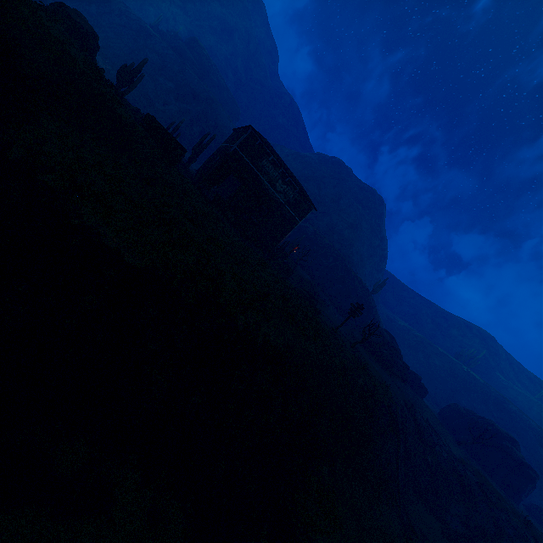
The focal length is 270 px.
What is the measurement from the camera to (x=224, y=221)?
68.9ft

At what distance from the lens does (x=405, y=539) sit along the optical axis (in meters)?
16.0

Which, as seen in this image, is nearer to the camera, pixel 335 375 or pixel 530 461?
pixel 335 375

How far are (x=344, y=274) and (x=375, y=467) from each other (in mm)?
29873

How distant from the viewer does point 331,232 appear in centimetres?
5566

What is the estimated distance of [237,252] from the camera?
58.2 feet

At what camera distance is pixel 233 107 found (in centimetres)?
6469

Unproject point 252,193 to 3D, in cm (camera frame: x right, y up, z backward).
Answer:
(-183, 752, -2603)

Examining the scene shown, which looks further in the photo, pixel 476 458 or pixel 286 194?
pixel 476 458

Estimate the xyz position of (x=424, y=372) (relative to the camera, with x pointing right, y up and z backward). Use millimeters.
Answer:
(33509, -21999, -59406)

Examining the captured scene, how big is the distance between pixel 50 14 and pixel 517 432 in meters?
75.9

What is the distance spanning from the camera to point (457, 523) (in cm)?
2206

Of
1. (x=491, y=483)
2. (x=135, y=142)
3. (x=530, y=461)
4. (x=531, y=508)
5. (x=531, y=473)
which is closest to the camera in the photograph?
(x=135, y=142)

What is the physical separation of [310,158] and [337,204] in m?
17.6

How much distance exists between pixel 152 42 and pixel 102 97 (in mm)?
46549

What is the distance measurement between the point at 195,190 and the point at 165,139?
160 inches

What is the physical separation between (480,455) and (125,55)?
75.9m

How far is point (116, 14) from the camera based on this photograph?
4728 centimetres

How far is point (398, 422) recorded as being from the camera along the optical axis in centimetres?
2156

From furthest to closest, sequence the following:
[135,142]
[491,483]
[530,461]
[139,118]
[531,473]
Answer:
[530,461] → [531,473] → [491,483] → [139,118] → [135,142]

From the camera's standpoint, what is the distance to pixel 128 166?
15117 mm

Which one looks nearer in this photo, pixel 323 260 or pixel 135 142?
pixel 135 142

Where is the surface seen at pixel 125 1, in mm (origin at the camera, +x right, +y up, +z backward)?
(-33843, 62487, -62781)
